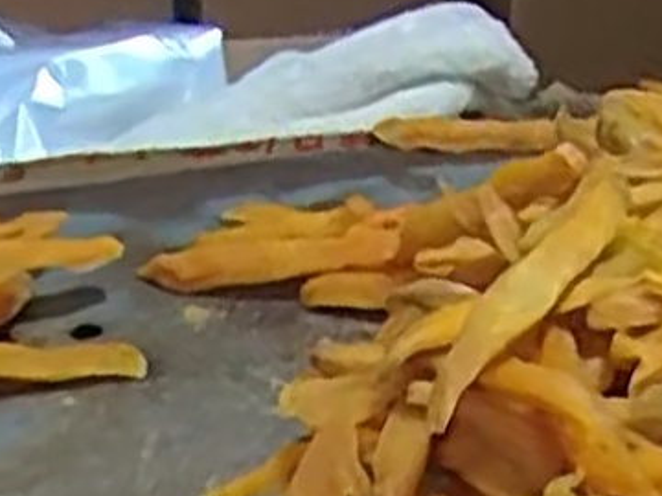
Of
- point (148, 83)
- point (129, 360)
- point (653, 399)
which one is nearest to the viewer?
point (653, 399)

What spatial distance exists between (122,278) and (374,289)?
125mm

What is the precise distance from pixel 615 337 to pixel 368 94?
0.451m

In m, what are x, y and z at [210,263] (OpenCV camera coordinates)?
(-0.059, 0.008, 0.672)

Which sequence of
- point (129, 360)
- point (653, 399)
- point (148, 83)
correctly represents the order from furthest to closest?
point (148, 83)
point (129, 360)
point (653, 399)

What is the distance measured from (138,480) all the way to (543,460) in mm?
181

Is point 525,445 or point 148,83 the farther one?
point 148,83

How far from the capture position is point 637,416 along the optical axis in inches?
15.39

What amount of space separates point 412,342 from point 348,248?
21.4 cm

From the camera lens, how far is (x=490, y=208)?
22.01 inches

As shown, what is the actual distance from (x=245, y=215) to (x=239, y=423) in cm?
19.3

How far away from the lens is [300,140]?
865 millimetres

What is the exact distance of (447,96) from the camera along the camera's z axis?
2.940ft

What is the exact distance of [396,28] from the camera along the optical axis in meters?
0.948

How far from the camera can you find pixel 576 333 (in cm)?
44.3

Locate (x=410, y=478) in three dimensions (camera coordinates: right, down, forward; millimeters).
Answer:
(25, 71, 421)

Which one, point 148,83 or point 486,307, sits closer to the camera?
point 486,307

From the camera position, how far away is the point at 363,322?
25.34 inches

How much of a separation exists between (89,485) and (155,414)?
0.061 m

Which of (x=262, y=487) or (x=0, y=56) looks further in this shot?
(x=0, y=56)

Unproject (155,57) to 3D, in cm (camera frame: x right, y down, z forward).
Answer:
(-13.4, -14.5, 104.5)

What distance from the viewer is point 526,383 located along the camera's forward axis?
1.302 ft

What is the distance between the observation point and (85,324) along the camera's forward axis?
2.144 ft
